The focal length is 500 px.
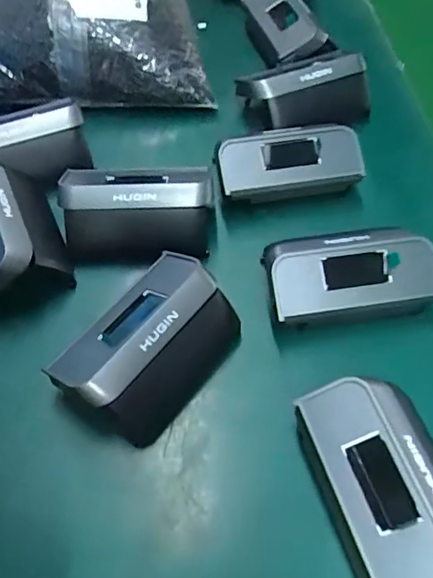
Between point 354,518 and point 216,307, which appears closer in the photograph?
point 354,518

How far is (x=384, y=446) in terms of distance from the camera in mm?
173

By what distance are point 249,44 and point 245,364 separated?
0.851 ft

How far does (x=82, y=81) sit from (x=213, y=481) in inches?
9.60

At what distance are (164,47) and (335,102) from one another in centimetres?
10.6

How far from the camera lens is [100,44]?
296mm

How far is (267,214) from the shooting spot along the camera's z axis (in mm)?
262

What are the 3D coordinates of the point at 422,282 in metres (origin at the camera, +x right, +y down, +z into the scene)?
(0.089, -0.003, 0.215)

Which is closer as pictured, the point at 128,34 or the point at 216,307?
the point at 216,307

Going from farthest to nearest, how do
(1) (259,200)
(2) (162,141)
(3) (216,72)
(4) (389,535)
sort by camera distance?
(3) (216,72) > (2) (162,141) > (1) (259,200) > (4) (389,535)

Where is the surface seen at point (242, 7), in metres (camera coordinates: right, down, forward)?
(0.019, -0.203, 0.364)

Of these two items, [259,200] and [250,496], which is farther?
[259,200]

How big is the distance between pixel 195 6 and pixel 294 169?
0.22 metres

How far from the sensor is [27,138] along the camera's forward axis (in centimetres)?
26.8

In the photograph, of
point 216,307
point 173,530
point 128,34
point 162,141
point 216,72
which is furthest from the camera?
point 216,72

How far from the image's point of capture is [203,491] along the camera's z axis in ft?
0.61

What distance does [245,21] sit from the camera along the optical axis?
0.38 meters

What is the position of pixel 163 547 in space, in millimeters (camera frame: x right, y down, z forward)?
(-19, 95, 180)

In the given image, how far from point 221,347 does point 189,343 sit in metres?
0.02

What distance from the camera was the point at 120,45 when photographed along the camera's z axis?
0.30 m

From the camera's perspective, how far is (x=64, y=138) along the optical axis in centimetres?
27.0

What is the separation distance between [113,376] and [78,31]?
215mm

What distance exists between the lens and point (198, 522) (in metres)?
0.18
